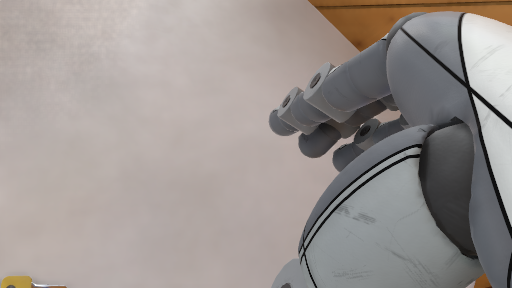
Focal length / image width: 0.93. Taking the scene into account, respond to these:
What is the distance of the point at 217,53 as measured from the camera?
62.0 centimetres

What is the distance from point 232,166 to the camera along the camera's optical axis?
21.63 inches

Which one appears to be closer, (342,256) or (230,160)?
(342,256)

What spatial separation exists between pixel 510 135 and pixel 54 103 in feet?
1.562

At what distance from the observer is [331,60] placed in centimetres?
72.7

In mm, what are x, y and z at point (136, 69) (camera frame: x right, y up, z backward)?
(-137, 85, -547)

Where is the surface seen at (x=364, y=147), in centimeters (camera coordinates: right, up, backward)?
(4.9, -0.2, -21.5)

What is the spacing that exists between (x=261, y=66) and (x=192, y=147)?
175 mm

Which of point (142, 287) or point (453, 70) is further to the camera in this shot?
point (142, 287)

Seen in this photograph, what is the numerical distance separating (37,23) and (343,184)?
50.7 cm

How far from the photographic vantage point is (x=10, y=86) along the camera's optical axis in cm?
46.7

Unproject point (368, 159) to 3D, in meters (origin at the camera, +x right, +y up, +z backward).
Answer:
(0.022, -0.003, -0.093)

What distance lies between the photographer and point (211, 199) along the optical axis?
516 mm

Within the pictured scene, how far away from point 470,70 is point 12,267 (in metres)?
0.407

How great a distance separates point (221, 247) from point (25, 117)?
231 millimetres

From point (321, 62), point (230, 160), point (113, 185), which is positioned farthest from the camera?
point (321, 62)

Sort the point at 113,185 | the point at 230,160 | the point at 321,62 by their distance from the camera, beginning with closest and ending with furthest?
the point at 113,185, the point at 230,160, the point at 321,62

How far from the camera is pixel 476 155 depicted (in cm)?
7.7

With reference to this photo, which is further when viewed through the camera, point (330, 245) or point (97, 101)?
point (97, 101)

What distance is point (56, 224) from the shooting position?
0.428m

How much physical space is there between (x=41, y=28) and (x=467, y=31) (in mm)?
504

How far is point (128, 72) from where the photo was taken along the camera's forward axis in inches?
21.27

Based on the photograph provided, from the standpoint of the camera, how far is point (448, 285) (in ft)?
0.283
